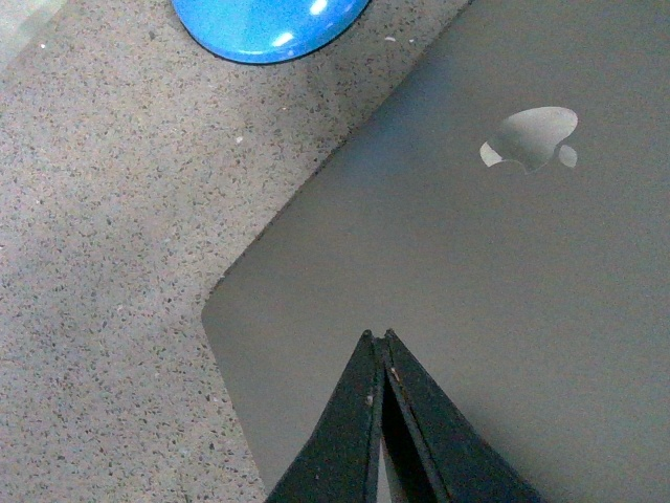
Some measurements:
Give the depth of the spot at (354, 377) relative to the camera.
(A) 0.038 m (B) 0.019 m (C) 0.080 m
(C)
The spot at (43, 398) to the spot at (51, 48), how far?
(A) 0.236 m (B) 0.451 m
(A)
Out of the spot at (199, 255) and the spot at (51, 48), which one is the farther away?
(A) the spot at (199, 255) (B) the spot at (51, 48)
(B)
Under 0.4 m from the camera, the spot at (193, 419)?
(A) No (B) Yes
(B)
